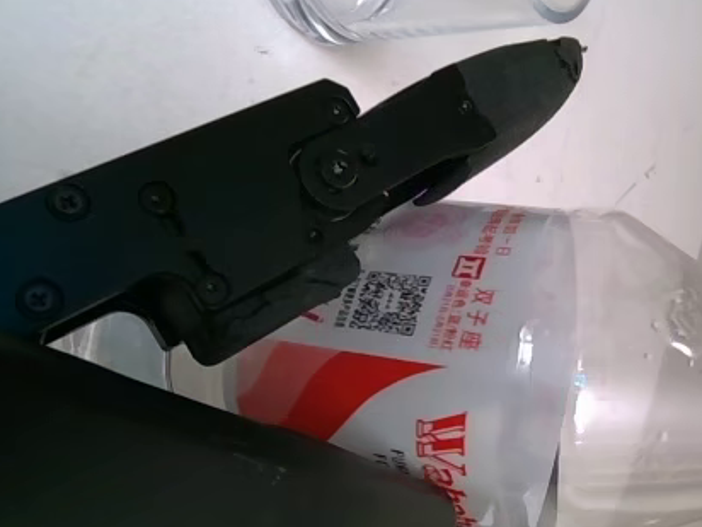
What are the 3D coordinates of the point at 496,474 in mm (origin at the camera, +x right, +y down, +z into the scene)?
(21, 30, 91)

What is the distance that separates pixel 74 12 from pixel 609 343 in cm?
14.5

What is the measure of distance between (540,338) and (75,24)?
0.136m

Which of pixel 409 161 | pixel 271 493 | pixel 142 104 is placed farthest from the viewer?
pixel 142 104

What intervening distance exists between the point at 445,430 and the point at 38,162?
119 millimetres

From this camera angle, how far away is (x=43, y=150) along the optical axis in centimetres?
16.4

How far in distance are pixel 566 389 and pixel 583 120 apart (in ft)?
1.180

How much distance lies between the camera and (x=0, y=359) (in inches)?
2.16

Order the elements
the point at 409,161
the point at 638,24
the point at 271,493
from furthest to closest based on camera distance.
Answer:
the point at 638,24, the point at 409,161, the point at 271,493

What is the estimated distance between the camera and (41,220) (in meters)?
0.073

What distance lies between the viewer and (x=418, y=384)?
0.310 ft

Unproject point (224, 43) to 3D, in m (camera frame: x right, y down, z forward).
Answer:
(-0.036, -0.062, 0.200)

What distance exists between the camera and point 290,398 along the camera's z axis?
4.13 inches

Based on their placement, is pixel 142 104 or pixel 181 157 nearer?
pixel 181 157

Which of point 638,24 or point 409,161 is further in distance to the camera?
point 638,24

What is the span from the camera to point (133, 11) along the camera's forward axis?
179 mm

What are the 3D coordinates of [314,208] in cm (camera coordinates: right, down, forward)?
(-0.4, -0.7, 8.7)

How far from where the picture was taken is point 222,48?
199mm

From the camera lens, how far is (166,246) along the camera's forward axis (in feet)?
0.256

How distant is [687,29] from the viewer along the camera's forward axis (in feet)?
1.932

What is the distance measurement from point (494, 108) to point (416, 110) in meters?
0.014

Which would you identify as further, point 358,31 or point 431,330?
point 358,31
